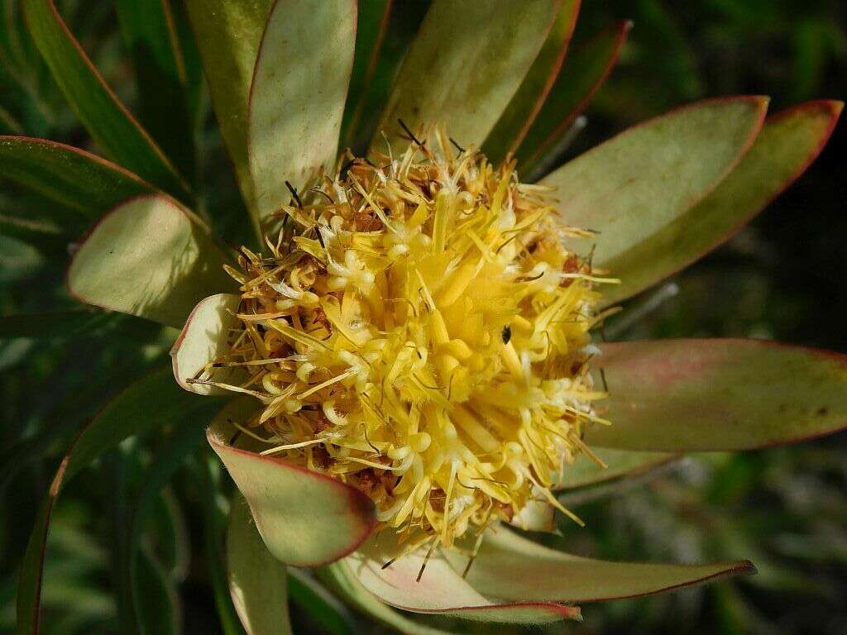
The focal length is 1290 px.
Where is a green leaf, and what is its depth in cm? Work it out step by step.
Location: (574, 573)
Opposite edges: (450, 560), (752, 570)
Size in pixels = sqrt((752 - 450)^2 + (570 - 560)^2) = 302 px
Physical size: about 2.4 cm
Depth = focal length * physical size / size in pixels = 1290 * 2.4 / 302 = 10.3 cm
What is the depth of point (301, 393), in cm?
9.6
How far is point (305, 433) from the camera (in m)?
0.10
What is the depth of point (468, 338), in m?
0.10
